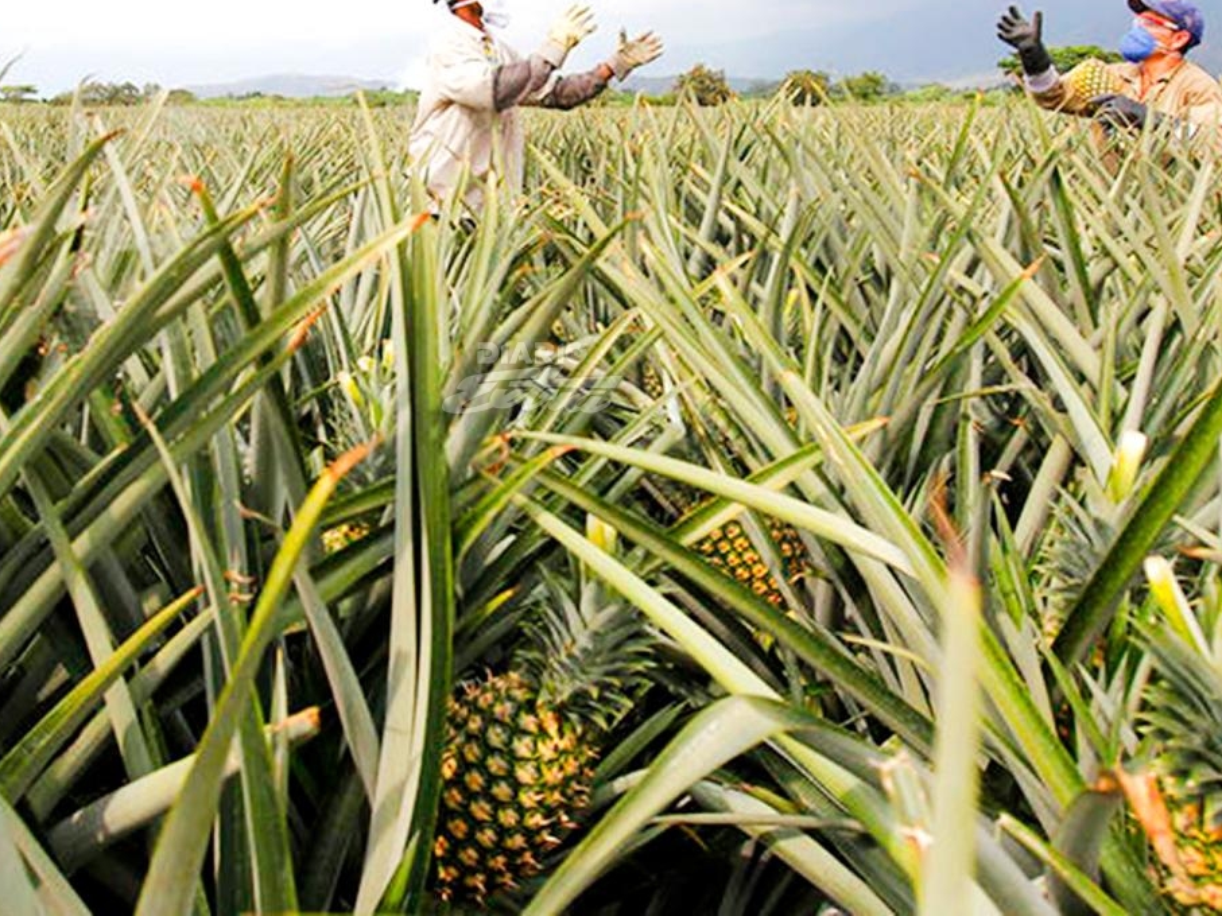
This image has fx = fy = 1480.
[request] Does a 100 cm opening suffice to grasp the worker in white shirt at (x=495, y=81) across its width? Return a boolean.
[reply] true
